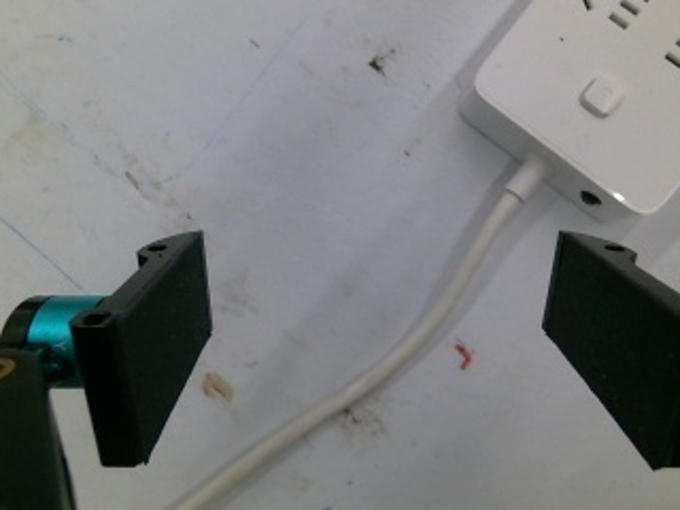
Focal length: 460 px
**Question:** Say the depth of the spot at pixel (398, 421). [inches]
**Answer:** Roughly 8.0 inches.

**Question:** The spot at pixel (251, 249) is less than 10 inches from camera, true?
**Answer:** Yes.

**Question:** How much distance separates the camera from the spot at pixel (666, 262), in inches?
**Answer:** Roughly 7.7 inches.

**Question:** How far into the scene is the spot at pixel (481, 372), counting from the camera, in inches?
**Answer:** Roughly 7.9 inches.

**Question:** So is the spot at pixel (591, 419) further from the camera than 10 inches, would you say?
**Answer:** No.

**Question:** How much is the distance from the spot at pixel (134, 209) to the spot at pixel (666, 262), in inches?
**Answer:** Roughly 9.4 inches.

**Question:** What's the distance from my viewpoint to the spot at pixel (134, 209), in inches?
**Answer:** Roughly 8.5 inches.

**Question:** What's the distance from my viewpoint to the spot at pixel (37, 279), in inches?
**Answer:** Roughly 8.6 inches.

